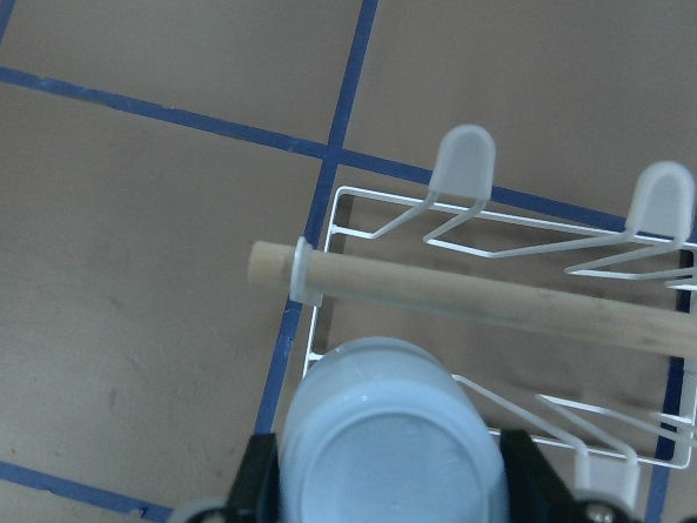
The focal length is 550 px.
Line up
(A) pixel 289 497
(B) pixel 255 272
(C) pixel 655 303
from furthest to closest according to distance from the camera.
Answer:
(C) pixel 655 303 > (B) pixel 255 272 > (A) pixel 289 497

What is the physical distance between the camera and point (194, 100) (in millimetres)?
352

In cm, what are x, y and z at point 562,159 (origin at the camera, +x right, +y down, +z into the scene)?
(13.5, -6.4, 34.5)

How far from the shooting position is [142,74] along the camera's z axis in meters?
0.354

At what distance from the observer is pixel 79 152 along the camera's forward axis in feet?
1.145

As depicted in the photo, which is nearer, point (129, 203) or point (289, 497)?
point (289, 497)

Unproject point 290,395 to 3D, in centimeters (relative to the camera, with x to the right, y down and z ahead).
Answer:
(-3.5, 8.1, 33.1)

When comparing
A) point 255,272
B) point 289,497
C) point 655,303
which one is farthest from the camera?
point 655,303

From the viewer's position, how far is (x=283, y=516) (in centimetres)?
14.0

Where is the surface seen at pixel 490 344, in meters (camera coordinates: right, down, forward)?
(0.086, 0.051, 0.333)

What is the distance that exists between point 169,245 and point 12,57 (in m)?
0.166

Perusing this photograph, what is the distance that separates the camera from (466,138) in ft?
0.602

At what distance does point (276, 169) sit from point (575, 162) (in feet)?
0.618

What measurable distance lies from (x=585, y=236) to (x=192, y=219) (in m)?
0.245

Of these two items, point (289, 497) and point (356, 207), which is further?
point (356, 207)

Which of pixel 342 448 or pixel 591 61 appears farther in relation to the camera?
pixel 591 61

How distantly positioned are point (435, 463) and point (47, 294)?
11.48 inches

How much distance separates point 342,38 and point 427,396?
0.925 ft

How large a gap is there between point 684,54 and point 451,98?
0.154 meters

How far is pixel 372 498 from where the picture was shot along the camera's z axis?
0.456 feet

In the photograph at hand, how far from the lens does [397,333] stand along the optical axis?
0.334 metres

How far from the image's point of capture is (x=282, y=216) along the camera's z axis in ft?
1.126

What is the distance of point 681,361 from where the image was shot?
1.083ft
